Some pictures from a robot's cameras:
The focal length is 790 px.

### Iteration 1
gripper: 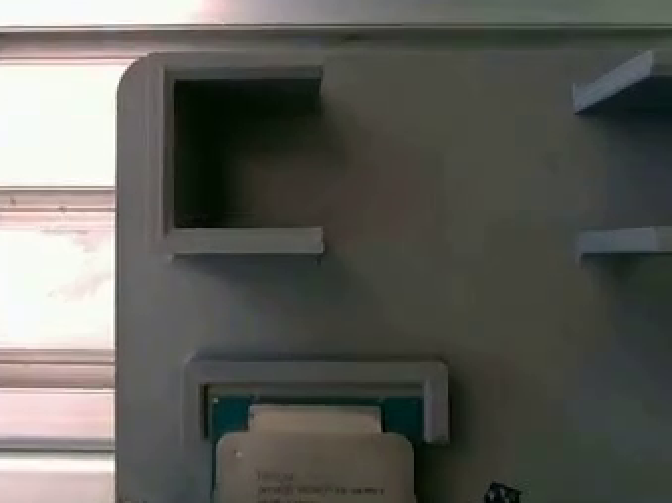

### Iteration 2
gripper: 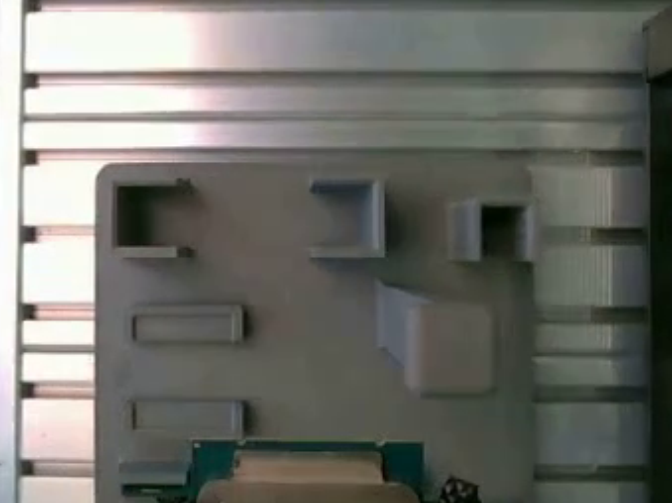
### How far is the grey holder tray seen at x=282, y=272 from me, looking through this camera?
approximately 0.391 metres

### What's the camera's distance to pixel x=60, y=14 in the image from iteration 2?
approximately 0.387 metres

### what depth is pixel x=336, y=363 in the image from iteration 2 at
approximately 0.393 metres

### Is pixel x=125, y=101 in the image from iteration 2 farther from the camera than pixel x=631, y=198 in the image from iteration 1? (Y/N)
Y

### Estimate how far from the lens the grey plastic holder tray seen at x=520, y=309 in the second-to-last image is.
approximately 0.189 metres

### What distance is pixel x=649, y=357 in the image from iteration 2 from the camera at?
approximately 0.394 metres

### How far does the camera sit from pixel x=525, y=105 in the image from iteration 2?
approximately 0.404 metres

